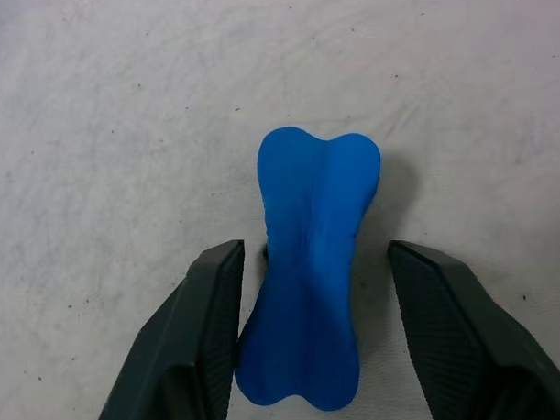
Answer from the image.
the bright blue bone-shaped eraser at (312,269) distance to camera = 9.1 cm
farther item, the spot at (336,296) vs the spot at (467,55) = The spot at (467,55)
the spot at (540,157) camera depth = 10.5 cm
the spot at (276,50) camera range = 13.6 cm
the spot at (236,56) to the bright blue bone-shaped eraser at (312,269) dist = 9.2 cm
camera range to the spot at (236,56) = 13.9 cm
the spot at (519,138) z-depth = 10.8 cm
